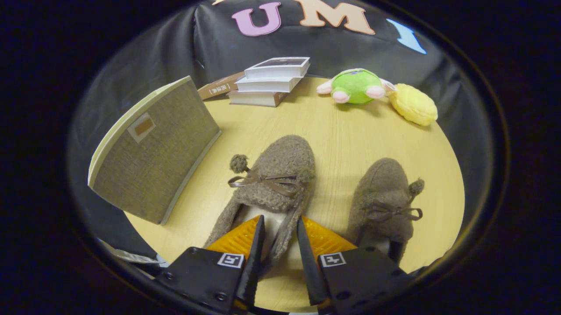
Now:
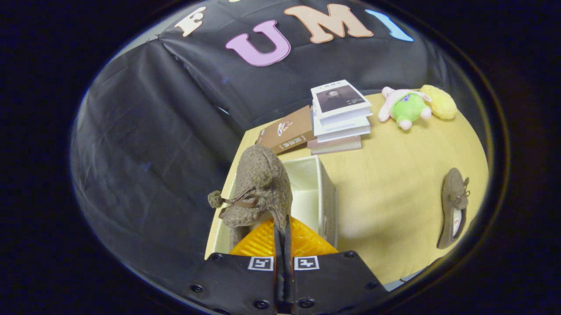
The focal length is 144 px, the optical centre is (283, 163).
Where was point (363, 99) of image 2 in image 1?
[300, 64]
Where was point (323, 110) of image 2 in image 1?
[257, 66]
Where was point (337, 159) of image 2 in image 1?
[244, 111]
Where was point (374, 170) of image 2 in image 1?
[270, 126]
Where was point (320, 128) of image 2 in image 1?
[244, 79]
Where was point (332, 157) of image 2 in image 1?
[242, 108]
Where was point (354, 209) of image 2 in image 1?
[220, 157]
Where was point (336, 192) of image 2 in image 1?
[218, 137]
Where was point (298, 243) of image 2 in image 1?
on the gripper
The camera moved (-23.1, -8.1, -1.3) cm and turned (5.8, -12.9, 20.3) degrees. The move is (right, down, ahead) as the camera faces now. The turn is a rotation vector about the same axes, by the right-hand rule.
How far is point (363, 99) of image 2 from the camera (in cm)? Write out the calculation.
Match in image 1: (300, 64)
Lens distortion: too large to triangulate
Estimated depth: about 36.0 cm
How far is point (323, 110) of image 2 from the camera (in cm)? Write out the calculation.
Match in image 1: (257, 66)
Lens distortion: too large to triangulate
Estimated depth: about 41.3 cm
